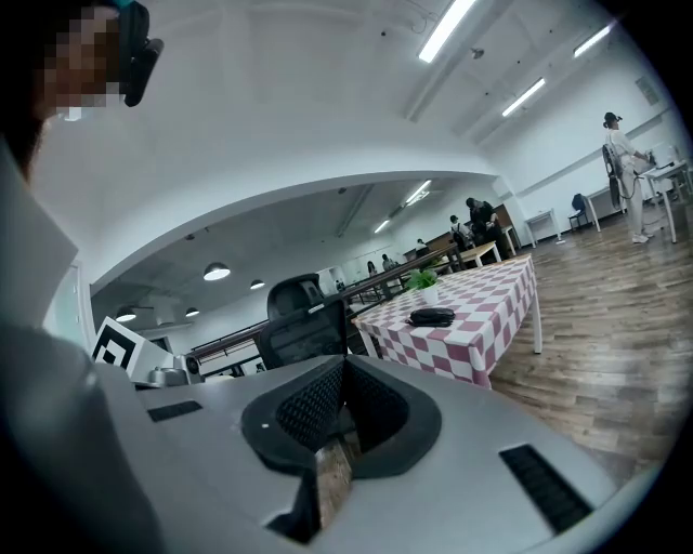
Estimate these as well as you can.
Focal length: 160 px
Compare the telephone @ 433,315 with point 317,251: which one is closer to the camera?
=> the telephone @ 433,315
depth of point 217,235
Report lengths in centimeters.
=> about 330.8 cm
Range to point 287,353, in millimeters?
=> about 623 mm
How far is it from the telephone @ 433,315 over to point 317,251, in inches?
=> about 219.6 in
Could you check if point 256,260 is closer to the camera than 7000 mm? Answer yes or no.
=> yes
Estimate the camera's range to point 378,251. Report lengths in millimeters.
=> about 6400 mm
